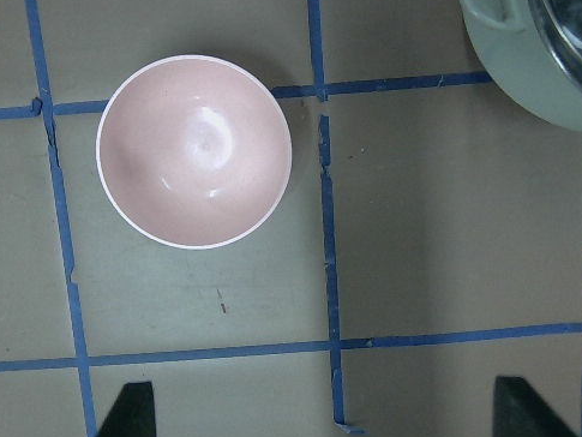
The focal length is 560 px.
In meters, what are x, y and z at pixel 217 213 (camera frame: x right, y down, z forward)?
(-0.063, -0.005, 0.477)

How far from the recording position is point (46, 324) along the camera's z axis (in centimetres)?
52.2

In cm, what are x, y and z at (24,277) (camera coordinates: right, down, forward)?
(-24.6, 5.5, 51.1)

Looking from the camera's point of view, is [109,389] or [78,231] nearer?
[78,231]

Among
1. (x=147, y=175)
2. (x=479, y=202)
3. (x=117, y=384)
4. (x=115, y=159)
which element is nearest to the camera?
(x=115, y=159)

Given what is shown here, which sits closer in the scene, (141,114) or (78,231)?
(141,114)

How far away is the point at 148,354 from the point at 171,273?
8.5 centimetres

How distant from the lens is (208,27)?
0.464 meters

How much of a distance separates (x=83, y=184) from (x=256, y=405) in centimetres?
26.5

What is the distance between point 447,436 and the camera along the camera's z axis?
0.557m

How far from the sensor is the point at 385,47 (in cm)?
47.1

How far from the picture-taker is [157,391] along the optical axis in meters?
0.541

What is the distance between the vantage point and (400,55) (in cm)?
47.3

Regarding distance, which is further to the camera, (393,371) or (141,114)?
(393,371)

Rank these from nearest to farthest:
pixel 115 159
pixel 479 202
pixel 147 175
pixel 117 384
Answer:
1. pixel 115 159
2. pixel 147 175
3. pixel 479 202
4. pixel 117 384

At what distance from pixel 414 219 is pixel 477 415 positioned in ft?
0.684

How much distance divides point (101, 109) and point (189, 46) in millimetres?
95

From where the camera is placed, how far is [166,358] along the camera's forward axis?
1.748 feet

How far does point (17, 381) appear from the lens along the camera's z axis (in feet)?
1.754

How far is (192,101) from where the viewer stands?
46.6cm

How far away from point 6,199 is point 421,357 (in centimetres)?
41.1

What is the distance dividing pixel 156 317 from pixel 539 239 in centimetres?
36.1

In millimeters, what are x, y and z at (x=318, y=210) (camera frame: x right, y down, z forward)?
(25, -7, 503)
